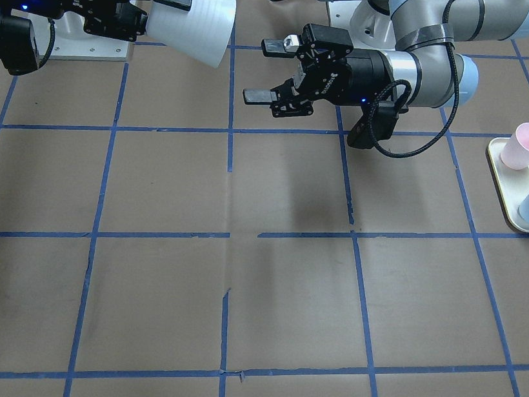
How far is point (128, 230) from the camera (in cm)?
84.5
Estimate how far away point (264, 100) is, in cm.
59.8
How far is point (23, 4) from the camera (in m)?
0.44
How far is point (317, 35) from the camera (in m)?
0.51
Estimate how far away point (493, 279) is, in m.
0.83
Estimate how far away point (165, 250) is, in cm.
83.0
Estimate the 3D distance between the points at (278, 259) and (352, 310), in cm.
15.8
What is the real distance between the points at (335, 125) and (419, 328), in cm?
44.2
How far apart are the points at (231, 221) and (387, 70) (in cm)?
42.7
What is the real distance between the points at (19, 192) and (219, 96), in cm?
44.9
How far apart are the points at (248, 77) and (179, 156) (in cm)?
25.5
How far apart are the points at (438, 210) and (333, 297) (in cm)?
28.5
